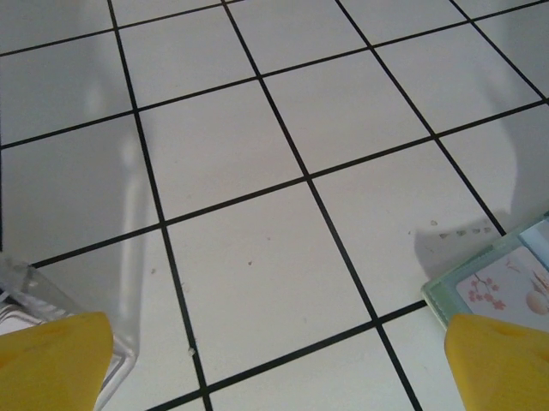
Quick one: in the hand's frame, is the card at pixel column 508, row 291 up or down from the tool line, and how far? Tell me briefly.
It's 58 mm down in the gripper's frame.
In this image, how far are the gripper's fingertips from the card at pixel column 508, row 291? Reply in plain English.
Straight-line range from the fingertips to the card at pixel column 508, row 291: 170 mm.
